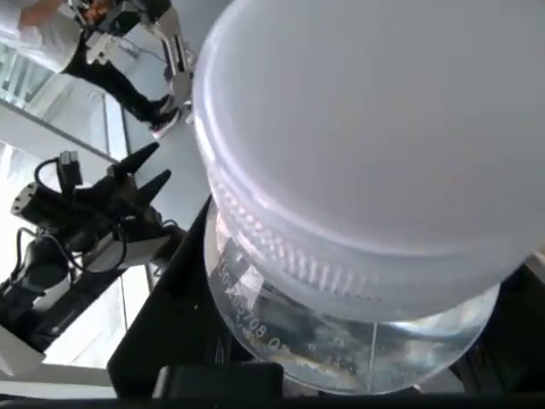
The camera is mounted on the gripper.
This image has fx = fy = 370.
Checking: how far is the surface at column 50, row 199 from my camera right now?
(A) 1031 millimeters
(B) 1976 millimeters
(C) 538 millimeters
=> C
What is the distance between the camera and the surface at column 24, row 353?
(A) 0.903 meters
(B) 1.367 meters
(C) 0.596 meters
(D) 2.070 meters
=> C
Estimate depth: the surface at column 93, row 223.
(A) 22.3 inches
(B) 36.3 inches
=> A
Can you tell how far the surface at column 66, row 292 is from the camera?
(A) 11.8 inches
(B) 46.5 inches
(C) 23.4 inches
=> C
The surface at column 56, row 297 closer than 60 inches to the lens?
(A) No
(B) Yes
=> B
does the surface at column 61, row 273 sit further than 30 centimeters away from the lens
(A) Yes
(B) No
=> A
